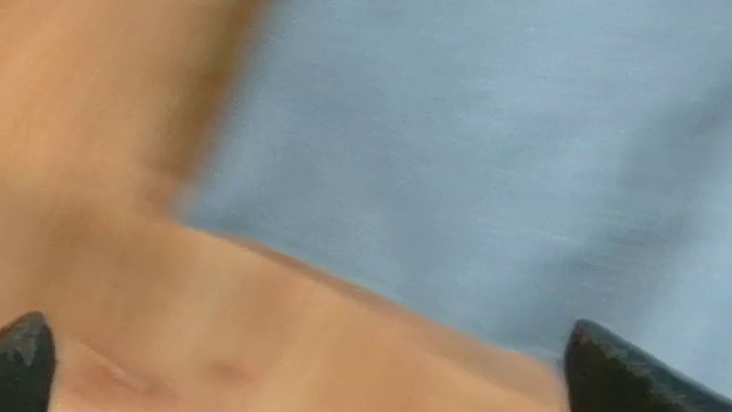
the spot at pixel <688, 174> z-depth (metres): 0.24
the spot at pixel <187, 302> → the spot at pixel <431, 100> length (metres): 0.08
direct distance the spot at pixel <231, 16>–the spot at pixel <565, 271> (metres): 0.11
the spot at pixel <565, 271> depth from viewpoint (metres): 0.25
